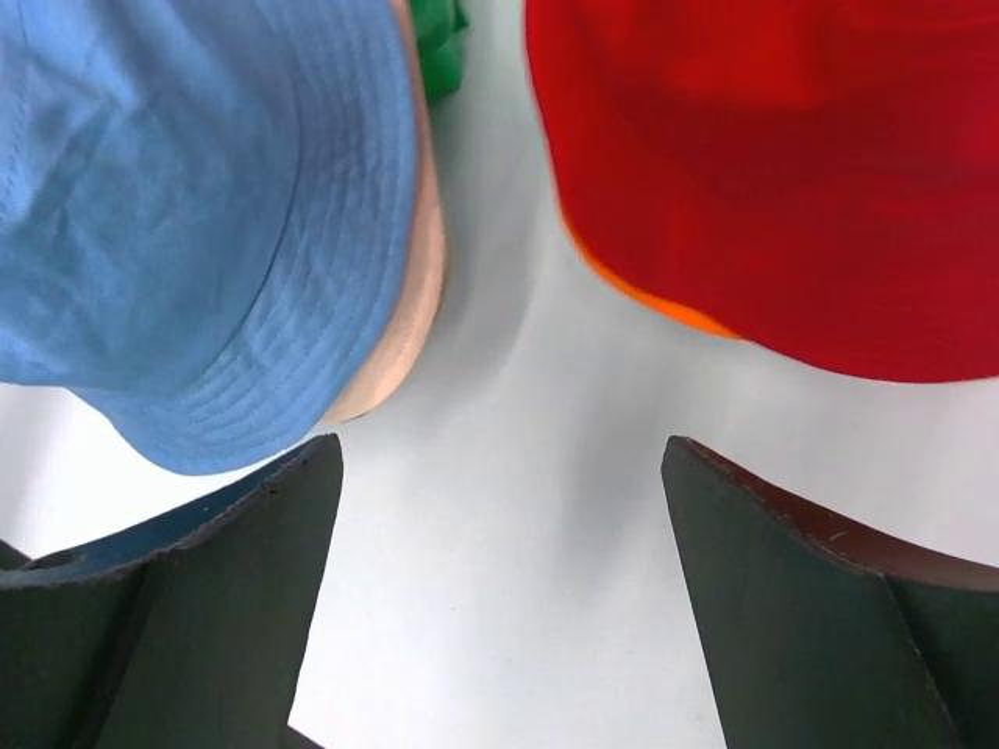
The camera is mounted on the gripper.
Can you see a blue hat? Yes or no?
yes
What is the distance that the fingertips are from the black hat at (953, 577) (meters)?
I can't answer that: there isn't a black hat in the photo.
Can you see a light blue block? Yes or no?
no
To get my fingers lined up with the rim edge shows at (417, 298), which way and how far do I move sideways (meters)?
It comes to 0.03 m left.
